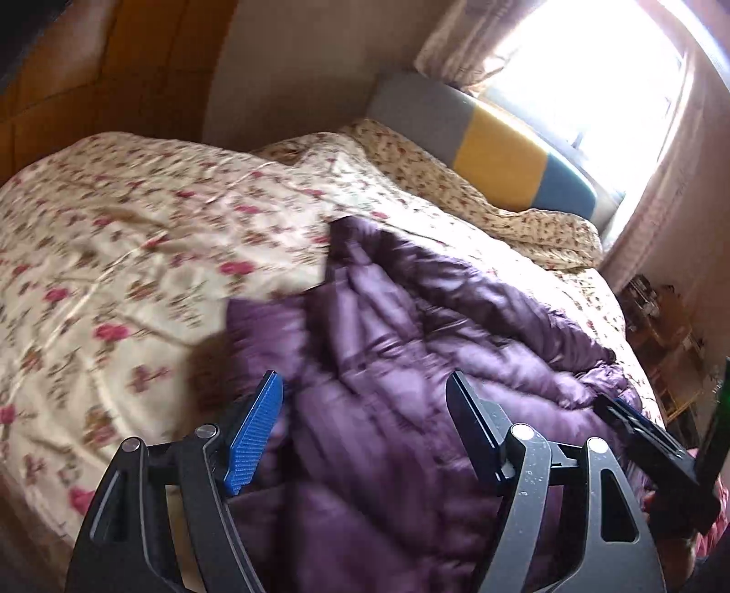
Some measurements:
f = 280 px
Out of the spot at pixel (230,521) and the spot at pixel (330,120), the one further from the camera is the spot at pixel (330,120).
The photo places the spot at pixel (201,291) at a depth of 189 mm.
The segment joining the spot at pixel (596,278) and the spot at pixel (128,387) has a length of 1376 mm.
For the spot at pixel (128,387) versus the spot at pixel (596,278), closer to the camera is the spot at pixel (128,387).
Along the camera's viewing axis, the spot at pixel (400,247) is 197 mm out.
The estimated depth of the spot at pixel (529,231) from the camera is 963 mm.
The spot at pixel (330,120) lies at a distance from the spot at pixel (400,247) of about 1220 mm.
